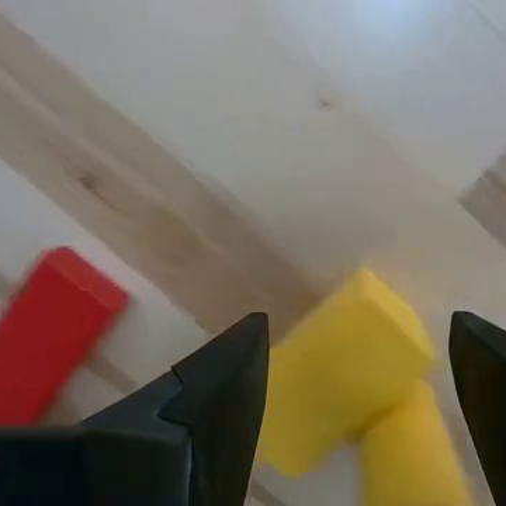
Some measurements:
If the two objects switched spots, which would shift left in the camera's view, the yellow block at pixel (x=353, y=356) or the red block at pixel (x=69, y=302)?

The yellow block.

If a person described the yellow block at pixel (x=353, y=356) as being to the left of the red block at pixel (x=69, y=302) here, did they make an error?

Yes.

